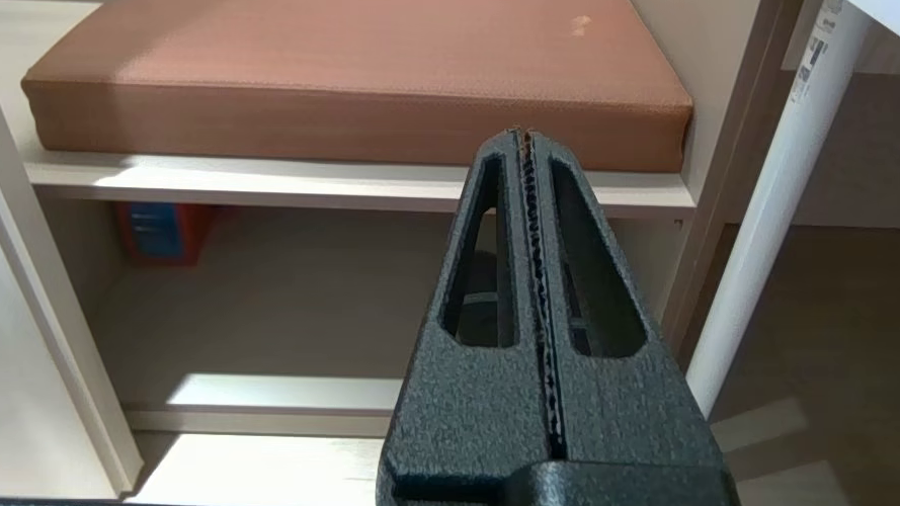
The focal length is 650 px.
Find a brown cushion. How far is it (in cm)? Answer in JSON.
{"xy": [259, 55], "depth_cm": 69.9}
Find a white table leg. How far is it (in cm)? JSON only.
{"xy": [840, 26], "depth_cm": 48.1}
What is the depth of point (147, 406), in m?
0.87
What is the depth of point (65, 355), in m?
0.67
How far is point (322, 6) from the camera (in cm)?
82.1
